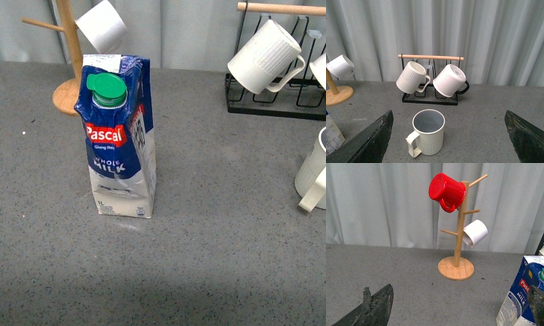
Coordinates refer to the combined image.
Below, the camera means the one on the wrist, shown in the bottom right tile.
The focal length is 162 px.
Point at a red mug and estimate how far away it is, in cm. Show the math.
Location: (445, 189)
Edge pixels: (429, 184), (462, 201)
Size in pixels = sqrt((462 - 429)**2 + (201 - 184)**2) = 37 px
True size ~ 9.2 cm
Distance = focal length * true size / size in pixels = 162 * 9.2 / 37 = 40.3 cm
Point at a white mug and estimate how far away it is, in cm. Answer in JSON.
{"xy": [475, 232], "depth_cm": 49.5}
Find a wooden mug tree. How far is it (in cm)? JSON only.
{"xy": [457, 242], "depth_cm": 51.0}
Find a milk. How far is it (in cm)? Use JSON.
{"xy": [520, 298], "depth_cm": 31.6}
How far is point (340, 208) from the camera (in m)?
0.59
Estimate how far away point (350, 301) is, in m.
0.43
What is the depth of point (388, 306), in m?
0.09
